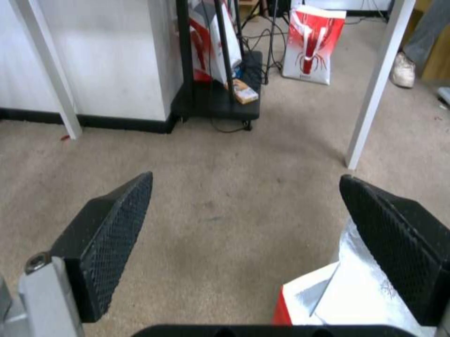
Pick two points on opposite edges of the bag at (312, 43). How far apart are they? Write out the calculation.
Actual span ≈ 25.8 cm
Edge pixels: (288, 39), (333, 47)
Span in pixels = √((333 - 288)² + (47 - 39)²) = 46 px
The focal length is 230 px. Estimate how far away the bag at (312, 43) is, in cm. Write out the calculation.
Distance = focal length × actual span / span in pixels = 230 × 25.8 / 46 = 129.0 cm
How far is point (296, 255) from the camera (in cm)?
66.7
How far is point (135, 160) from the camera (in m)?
0.953
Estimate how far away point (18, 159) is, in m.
0.965
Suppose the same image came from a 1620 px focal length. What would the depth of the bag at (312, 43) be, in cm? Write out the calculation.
Distance = focal length × actual span / span in pixels = 1620 × 25.8 / 46 = 908.6 cm
